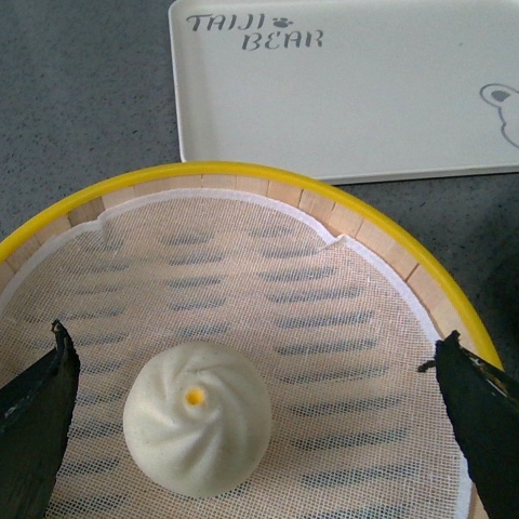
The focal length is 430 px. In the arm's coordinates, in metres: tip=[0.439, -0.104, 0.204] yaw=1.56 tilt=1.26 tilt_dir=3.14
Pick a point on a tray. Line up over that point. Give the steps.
Tray: at (342, 91)
Going straight down, the gripper lands at: (239, 451)
Gap right in the image ≈ 0.101 m
Gap up in the image ≈ 0.307 m
Image right, in the arm's axes = (cos(yaw), sin(yaw)) = (cos(1.56), sin(1.56)) = (0.011, 1.000)
Image up, in the arm's axes = (-sin(yaw), cos(yaw)) = (-1.000, 0.011)
Move = gap right · image right + gap up · image up = 0.101 · (0.011, 1.000) + 0.307 · (-1.000, 0.011) = (-0.306, 0.104) m
Target = tip + move = (0.439, -0.104) + (-0.306, 0.104) = (0.133, 0.000) m
Distance to move = √((-0.306)² + 0.104²) = 0.323 m
Lined up before moving (within 0.02 m)? 0.323 ≥ 0.02, so no
